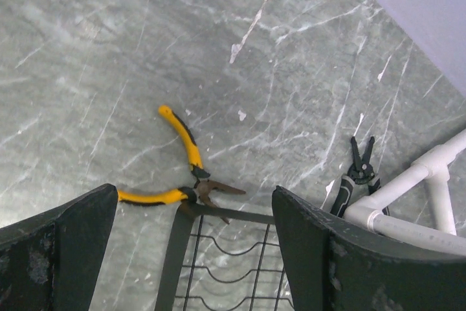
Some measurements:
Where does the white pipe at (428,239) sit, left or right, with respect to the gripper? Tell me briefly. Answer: Right, no doubt.
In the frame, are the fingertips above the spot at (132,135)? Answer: No.
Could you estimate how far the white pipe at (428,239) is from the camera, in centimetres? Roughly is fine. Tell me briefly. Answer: About 30 cm from the camera.
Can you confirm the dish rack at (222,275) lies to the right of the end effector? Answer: yes
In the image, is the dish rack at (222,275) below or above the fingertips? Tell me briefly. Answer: In the image, the dish rack at (222,275) is below the fingertips.
